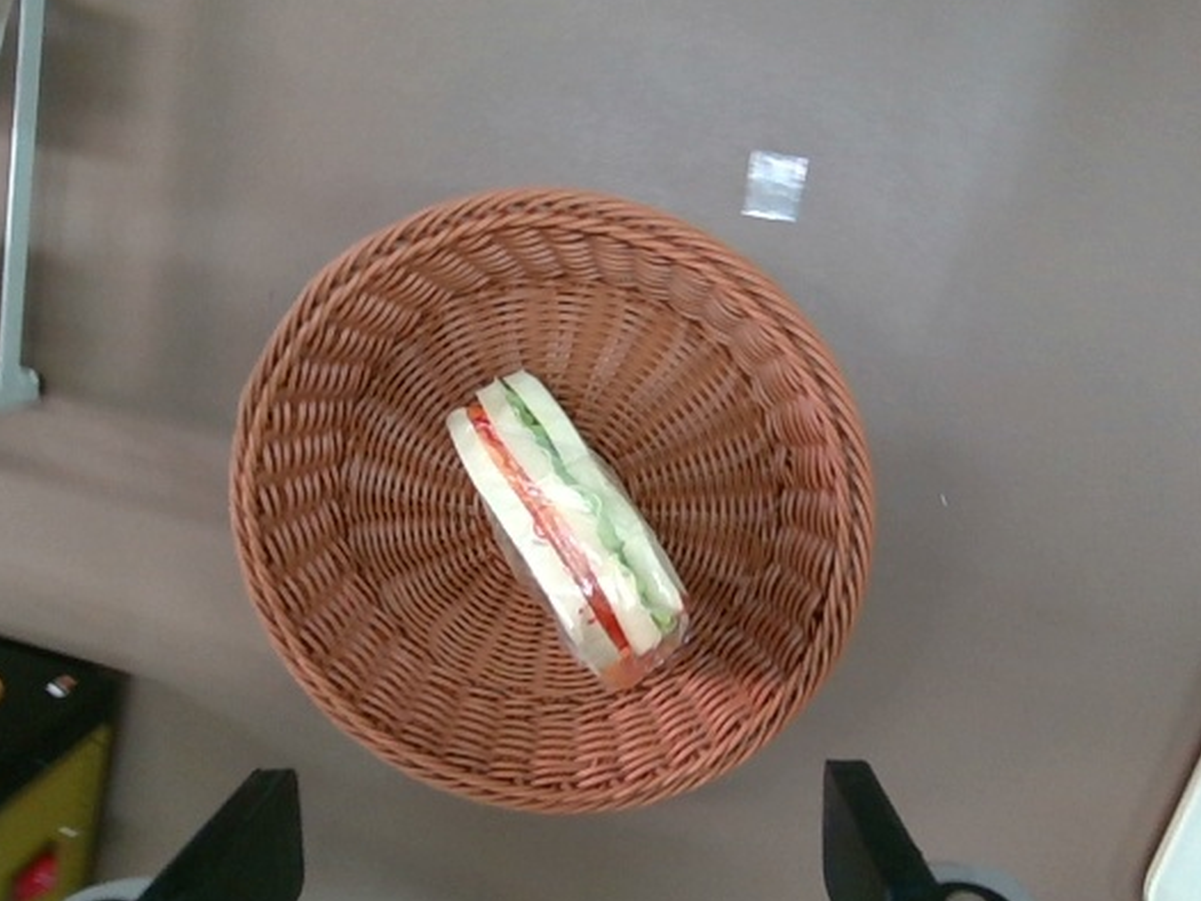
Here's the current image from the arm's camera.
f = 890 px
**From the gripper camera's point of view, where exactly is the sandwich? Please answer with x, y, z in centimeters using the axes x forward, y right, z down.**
36.3, -2.2, 3.0

